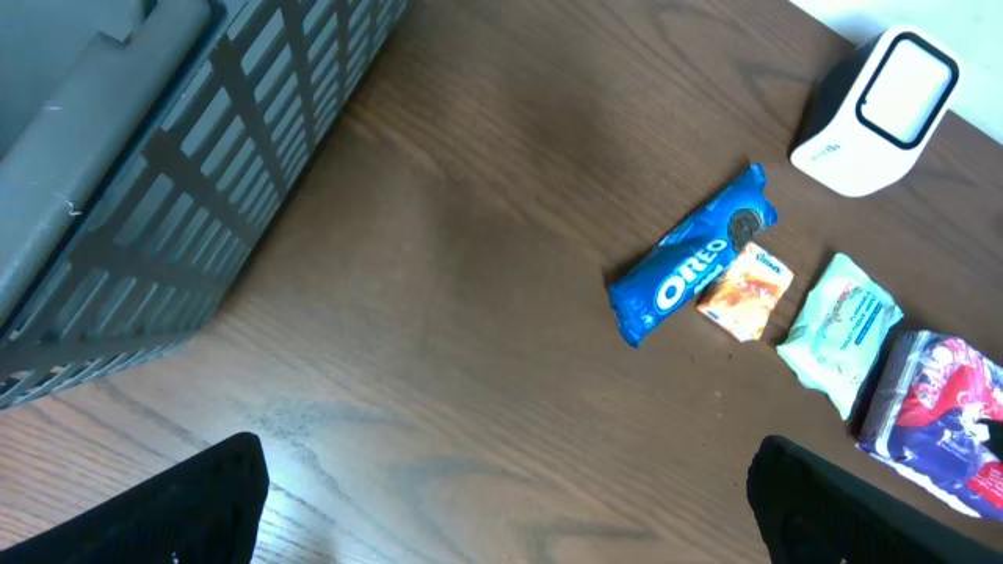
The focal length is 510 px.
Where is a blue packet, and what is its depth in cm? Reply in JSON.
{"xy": [695, 251], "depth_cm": 41.4}
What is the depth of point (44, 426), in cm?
32.8
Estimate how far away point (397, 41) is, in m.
0.414
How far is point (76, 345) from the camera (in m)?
0.171
